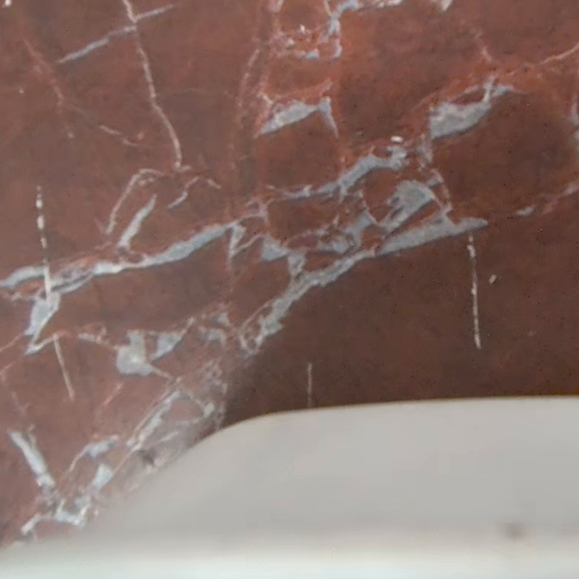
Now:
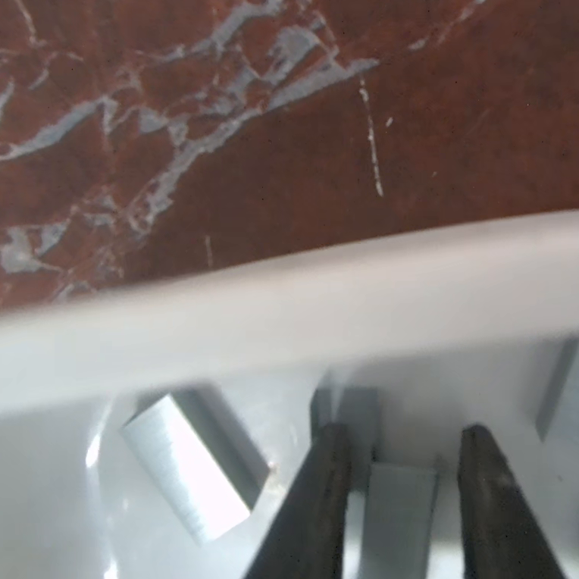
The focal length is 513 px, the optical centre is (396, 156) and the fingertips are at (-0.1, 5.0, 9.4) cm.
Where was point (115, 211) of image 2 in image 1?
[228, 329]
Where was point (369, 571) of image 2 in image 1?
out of view
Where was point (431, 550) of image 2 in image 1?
out of view
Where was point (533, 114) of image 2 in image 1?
out of view
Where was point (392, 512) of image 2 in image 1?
out of view
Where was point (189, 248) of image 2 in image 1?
[292, 373]
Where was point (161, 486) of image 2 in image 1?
out of view
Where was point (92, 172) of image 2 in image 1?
[213, 289]
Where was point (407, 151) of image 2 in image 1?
[507, 309]
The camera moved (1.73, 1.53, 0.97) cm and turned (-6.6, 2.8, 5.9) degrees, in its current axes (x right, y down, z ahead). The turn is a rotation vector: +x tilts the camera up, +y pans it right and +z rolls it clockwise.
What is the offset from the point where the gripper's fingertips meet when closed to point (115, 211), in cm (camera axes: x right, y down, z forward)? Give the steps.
Match in image 1: (228, 329)
Lens distortion: small
Corrected for the turn = (228, 329) rotated by (6.6, -2.8, -5.9) degrees = (221, 285)
Parallax in x = 221 − 115 = 106 px
Pixels from centre = 221 − 396 = -175 px
Depth = (focal length × move right − pixels from centre × move ahead) / parallax = (513 × 1.73 − (-175) × 0.97) / 106 = (887.49 − (-169.75)) / 106 = 1057.24 / 106 = 10.0 cm
Right of the camera = (x − centre x) × depth / focal length = (115 − 396) × 10.0 / 513 = -5.5 cm
Down from the camera = (y − centre y) × depth / focal length = (211 − 156) × 10.0 / 513 = 1.1 cm
Offset = (right, down, depth) − fingertips = (-5.5, 1.1, 10.0) − (-0.1, 5.0, 9.4) = (-5.4, -3.9, 0.6) cm
Between the fingers? no
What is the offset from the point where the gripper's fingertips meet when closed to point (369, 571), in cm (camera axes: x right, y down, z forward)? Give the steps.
Match in image 1: out of view, so can't triangulate
Estimated depth ≈ 8.9 cm
Right of the camera ≈ -0.5 cm
Down from the camera ≈ 6.7 cm
Offset = (right, down, depth) − fingertips = (-0.5, 6.7, 8.9) − (-0.1, 5.0, 9.4) = (-0.4, 1.7, -0.5) cm
Between the fingers? maybe
